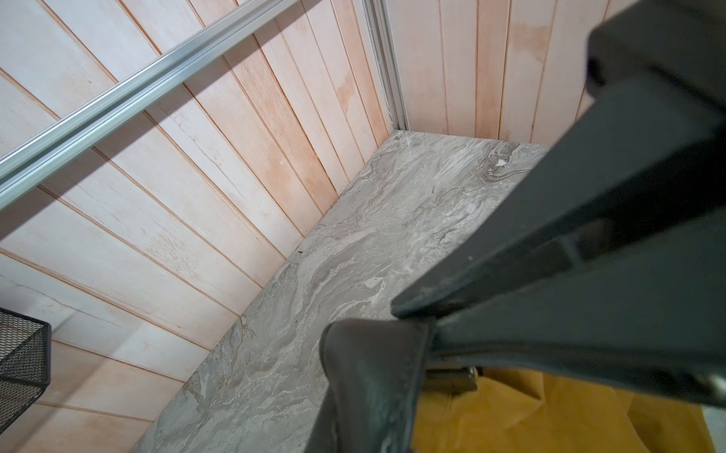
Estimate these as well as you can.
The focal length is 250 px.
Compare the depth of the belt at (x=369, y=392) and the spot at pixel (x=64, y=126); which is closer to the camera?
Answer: belt at (x=369, y=392)
